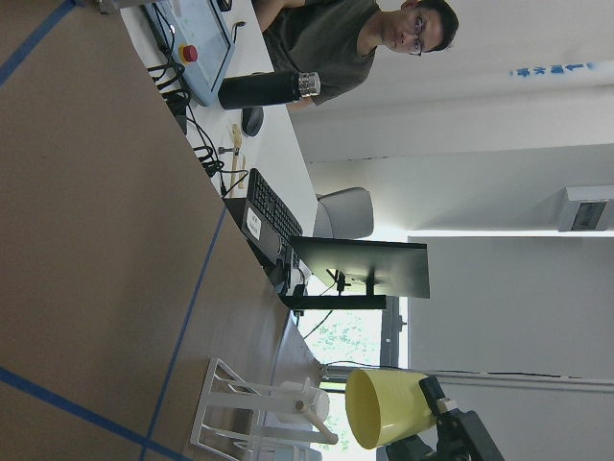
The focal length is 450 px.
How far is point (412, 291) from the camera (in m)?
1.295
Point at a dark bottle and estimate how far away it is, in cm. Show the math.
Pixel: (284, 86)
Edges: (267, 73), (270, 104)
Apparent span = √((270 − 267)² + (104 − 73)²) = 31 px
True span ≈ 6.6 cm
Depth = focal length × true span ÷ apparent span = 450 × 6.6 ÷ 31 = 95.8 cm
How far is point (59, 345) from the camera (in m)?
0.447
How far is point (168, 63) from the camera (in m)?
0.761
